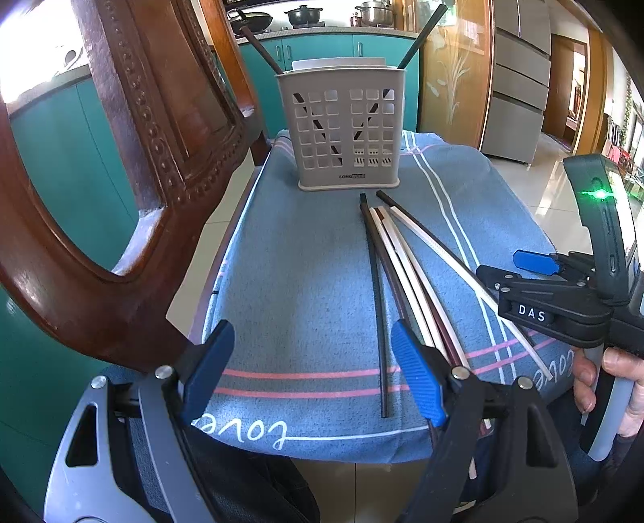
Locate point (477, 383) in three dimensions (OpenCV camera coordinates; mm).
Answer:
(55, 41, 61)

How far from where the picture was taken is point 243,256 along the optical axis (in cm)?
22.4

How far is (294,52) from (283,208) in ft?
4.63

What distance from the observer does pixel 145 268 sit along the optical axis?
11.5cm

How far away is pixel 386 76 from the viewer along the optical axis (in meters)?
0.20

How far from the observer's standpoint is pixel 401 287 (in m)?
0.19

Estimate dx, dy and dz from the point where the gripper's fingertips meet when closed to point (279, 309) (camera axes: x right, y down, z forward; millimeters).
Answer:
(-25, 4, 58)

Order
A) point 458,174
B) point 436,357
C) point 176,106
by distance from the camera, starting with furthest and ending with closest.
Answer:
point 458,174
point 176,106
point 436,357

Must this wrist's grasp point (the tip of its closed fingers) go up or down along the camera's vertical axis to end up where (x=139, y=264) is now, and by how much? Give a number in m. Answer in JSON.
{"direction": "up", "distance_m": 0.032}

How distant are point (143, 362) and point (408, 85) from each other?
5.694 ft

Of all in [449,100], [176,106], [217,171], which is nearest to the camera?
[176,106]

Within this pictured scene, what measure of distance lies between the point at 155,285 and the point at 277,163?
258mm

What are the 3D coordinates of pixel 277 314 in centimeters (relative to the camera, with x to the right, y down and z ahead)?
(-2.7, 4.2, 18.6)

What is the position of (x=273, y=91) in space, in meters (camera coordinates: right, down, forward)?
(-0.235, -1.044, 1.269)

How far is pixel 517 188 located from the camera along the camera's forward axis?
106.6 cm

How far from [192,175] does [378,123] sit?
20.3cm

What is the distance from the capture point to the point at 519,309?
117 millimetres

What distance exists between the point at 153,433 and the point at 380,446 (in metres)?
0.13

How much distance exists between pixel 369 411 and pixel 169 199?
0.619 ft

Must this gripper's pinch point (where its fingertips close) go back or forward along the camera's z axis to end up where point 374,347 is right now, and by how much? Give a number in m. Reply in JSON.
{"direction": "forward", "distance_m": 0.030}

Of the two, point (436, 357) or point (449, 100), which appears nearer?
point (436, 357)

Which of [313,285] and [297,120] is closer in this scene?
[313,285]

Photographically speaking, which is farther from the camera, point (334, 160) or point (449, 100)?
point (449, 100)

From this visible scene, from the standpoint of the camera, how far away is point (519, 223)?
226 millimetres

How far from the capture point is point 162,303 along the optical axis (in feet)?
0.41

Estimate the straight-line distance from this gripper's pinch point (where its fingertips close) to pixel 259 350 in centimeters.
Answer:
5.7

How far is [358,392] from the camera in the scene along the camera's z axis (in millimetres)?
137
